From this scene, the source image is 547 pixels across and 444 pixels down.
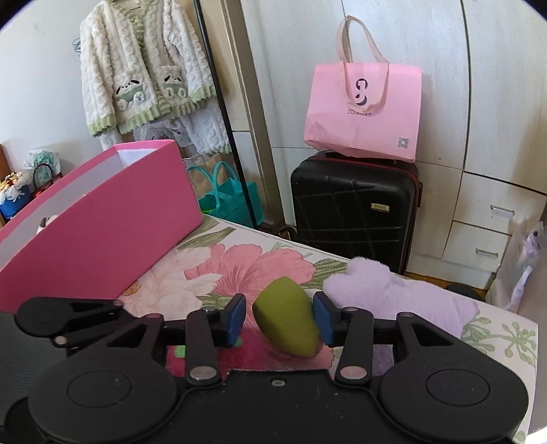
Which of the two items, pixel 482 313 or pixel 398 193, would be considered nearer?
pixel 482 313

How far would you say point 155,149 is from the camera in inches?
10.76

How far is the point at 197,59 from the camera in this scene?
0.80 m

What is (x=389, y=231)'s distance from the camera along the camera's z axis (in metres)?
0.62

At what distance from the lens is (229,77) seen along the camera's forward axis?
929 millimetres

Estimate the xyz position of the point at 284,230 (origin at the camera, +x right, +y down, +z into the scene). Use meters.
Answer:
(0.035, -0.055, 1.174)

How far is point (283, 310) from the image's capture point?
0.436 ft

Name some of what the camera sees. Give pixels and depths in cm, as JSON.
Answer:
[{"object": "pink box", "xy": [102, 219], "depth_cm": 19.6}, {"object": "black suitcase", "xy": [355, 208], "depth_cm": 64.4}, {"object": "lilac plush", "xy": [400, 290], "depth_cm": 15.0}, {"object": "teal bag", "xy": [232, 197], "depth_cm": 96.8}, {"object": "olive-green soft teardrop sponge", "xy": [285, 315], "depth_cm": 13.3}, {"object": "pink tote bag", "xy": [365, 113], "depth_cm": 56.4}]

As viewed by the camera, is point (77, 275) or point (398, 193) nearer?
point (77, 275)

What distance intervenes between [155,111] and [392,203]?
0.88m

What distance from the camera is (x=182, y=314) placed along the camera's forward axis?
0.671 feet

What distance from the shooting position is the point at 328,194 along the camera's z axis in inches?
26.43

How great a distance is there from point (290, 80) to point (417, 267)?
0.86 m

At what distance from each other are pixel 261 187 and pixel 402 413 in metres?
1.22

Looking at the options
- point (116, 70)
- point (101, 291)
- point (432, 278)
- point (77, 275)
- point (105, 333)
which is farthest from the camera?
point (432, 278)

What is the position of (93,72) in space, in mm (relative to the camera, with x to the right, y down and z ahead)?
(-659, -612, 577)

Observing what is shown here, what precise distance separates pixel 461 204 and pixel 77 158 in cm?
185.6

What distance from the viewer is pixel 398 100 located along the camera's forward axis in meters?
0.51
